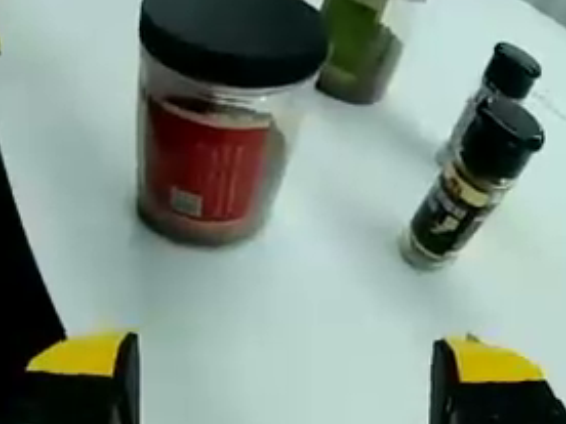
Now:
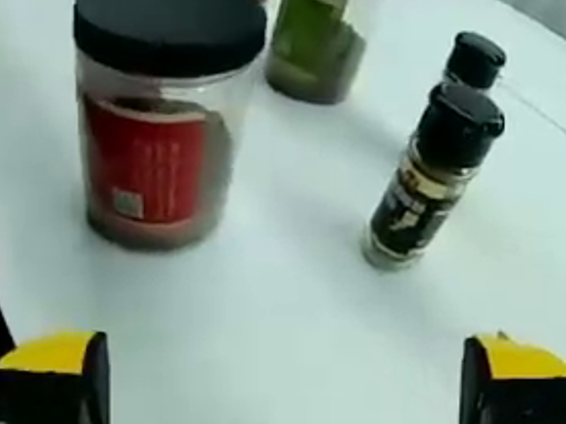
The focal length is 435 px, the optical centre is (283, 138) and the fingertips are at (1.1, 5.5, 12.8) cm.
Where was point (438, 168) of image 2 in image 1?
[480, 176]
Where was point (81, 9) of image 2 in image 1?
[148, 11]
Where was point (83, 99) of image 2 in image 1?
[146, 100]
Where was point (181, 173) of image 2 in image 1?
[240, 176]
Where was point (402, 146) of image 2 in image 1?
[438, 149]
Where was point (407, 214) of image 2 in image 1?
[448, 218]
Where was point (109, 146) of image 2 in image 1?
[170, 147]
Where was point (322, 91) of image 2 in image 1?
[361, 90]
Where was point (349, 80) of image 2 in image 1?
[386, 81]
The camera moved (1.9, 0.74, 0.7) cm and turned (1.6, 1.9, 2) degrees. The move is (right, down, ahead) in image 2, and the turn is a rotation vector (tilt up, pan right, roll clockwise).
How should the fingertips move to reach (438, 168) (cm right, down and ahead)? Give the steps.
In image 1: (480, 176)
Lens distortion: too large to triangulate
Depth ≈ 19.3 cm
Right of the camera ≈ 7.2 cm
Down from the camera ≈ 1.4 cm
Offset = (right, down, depth) - fingertips = (7.2, 1.4, 19.3) - (1.1, 5.5, 12.8) = (6.1, -4.1, 6.5) cm
Is that point where the fingertips would close? no
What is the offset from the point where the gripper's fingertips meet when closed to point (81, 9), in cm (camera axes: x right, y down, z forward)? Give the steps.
In image 1: (148, 11)
Lens distortion: too large to triangulate
Depth ≈ 14.7 cm
Right of the camera ≈ -7.7 cm
Down from the camera ≈ -4.9 cm
Offset = (right, down, depth) - fingertips = (-7.7, -4.9, 14.7) - (1.1, 5.5, 12.8) = (-8.8, -10.4, 1.9) cm
Is that point where the fingertips would close? no
